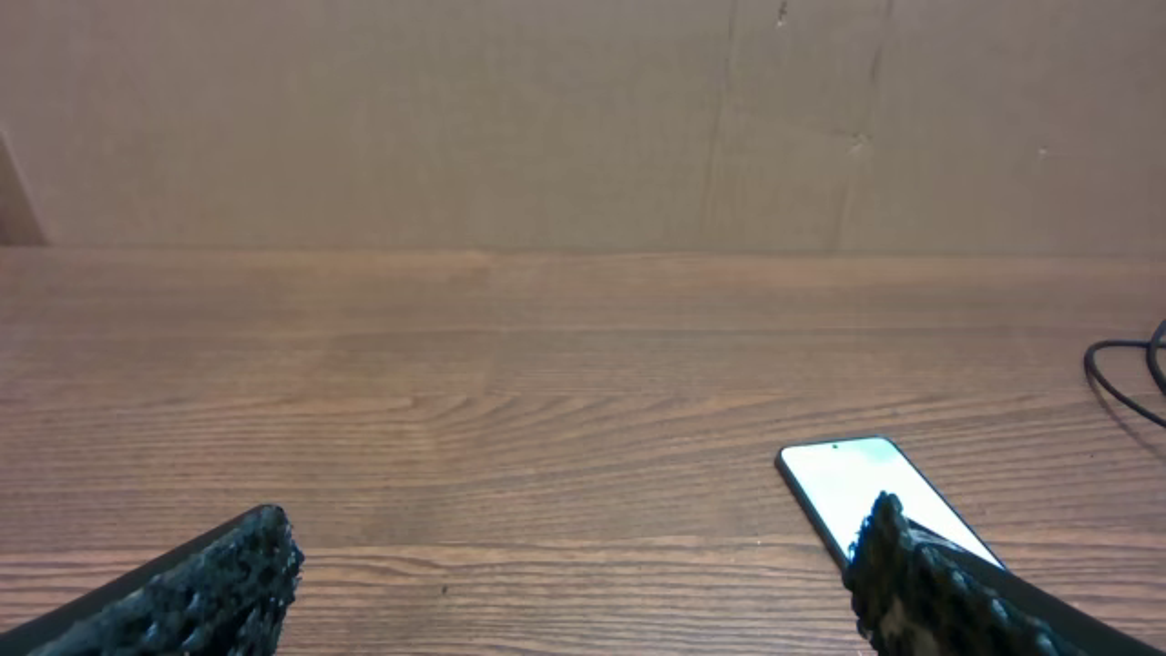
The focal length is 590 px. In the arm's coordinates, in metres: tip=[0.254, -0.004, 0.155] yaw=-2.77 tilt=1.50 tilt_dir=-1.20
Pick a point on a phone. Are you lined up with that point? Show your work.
Phone: pixel (835, 472)
Spot straight below the gripper: below the picture
Offset right in the picture ≈ 0.151 m
Offset up in the picture ≈ 0.187 m
Picture right, in the arm's axes = (cos(yaw), sin(yaw)) = (cos(-2.77), sin(-2.77)) = (-0.932, -0.363)
Picture up, in the arm's axes = (-sin(yaw), cos(yaw)) = (0.363, -0.932)
Move = offset right · picture right + offset up · picture up = 0.151 · (-0.932, -0.363) + 0.187 · (0.363, -0.932) = (-0.073, -0.229) m
New position = tip + move = (0.254, -0.004) + (-0.073, -0.229) = (0.181, -0.233) m
Length of the move = √((-0.073)² + (-0.229)²) = 0.240 m
Lined up (within 0.02 m)? 0.240 ≥ 0.02, so no
